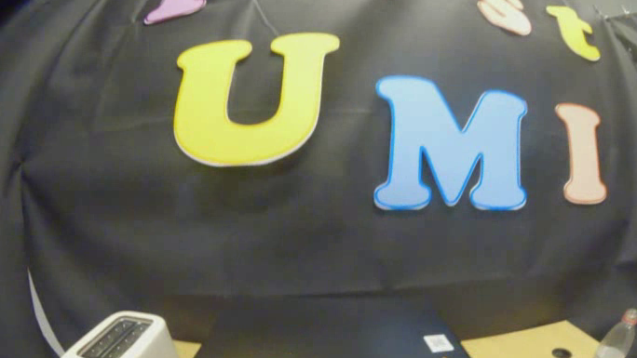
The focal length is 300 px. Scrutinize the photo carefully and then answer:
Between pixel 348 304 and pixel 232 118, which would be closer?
pixel 348 304

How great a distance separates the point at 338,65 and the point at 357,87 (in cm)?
7.0

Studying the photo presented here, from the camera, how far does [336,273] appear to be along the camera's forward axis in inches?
21.86

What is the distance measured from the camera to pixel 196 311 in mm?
566

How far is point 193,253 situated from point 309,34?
1.888 ft

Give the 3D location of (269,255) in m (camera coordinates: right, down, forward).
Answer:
(-0.099, 0.166, 0.560)

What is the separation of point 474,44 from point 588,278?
0.764 m

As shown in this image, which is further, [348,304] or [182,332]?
[182,332]

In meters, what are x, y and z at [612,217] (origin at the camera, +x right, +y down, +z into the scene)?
(0.809, 0.065, 0.522)

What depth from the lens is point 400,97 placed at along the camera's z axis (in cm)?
56.7

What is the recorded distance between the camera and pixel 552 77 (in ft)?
1.826

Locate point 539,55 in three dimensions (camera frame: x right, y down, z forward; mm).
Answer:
(544, -413, 561)

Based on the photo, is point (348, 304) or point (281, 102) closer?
point (348, 304)

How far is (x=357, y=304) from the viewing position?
0.432 metres

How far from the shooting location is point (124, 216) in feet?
1.856

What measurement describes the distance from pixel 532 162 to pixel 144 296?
0.962m

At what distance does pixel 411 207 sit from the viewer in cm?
55.5

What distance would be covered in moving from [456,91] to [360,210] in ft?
1.167

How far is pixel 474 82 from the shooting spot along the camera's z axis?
565 millimetres

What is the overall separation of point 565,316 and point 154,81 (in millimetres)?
1260

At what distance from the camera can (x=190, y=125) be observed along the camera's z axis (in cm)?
57.2
